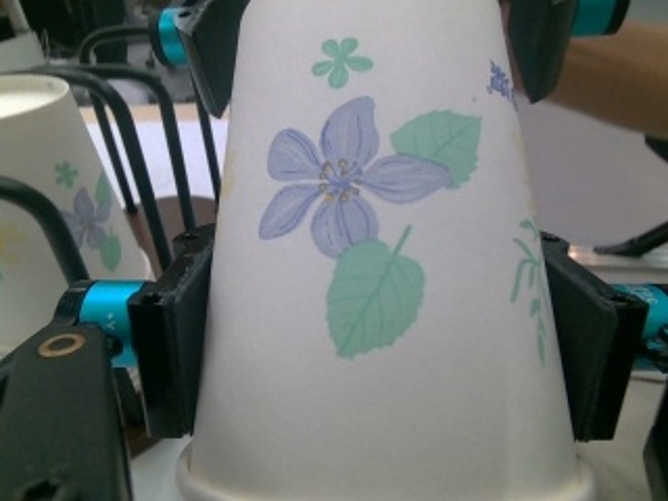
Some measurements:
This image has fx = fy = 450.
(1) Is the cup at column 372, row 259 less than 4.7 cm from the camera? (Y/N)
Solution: N
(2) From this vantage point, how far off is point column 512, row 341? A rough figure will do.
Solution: 6 cm
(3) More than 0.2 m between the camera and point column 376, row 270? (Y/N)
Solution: N
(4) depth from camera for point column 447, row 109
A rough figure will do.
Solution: 7 cm
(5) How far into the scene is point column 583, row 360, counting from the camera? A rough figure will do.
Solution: 7 cm
